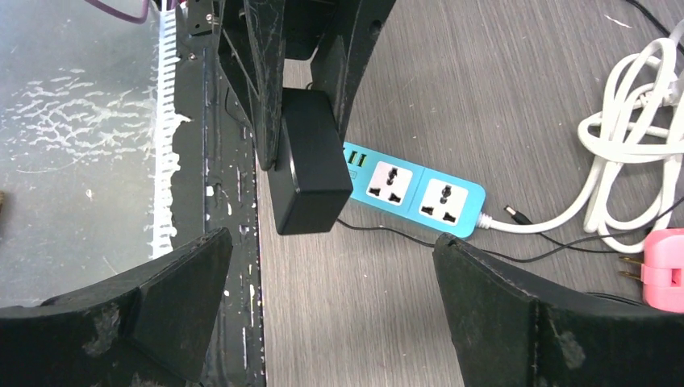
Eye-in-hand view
**Question:** What depth does the camera see the surface at x=105, y=64 at?
**Answer:** 18.5 inches

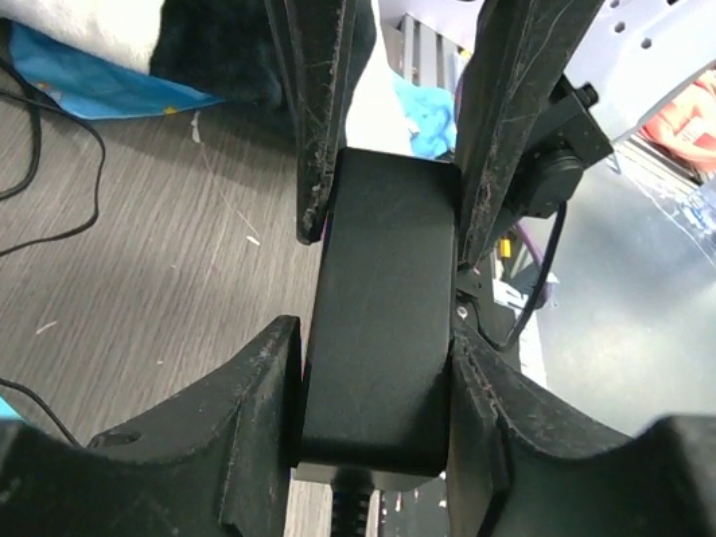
**Question:** What depth does the camera see the surface at x=563, y=159 at?
**Answer:** 13.1 inches

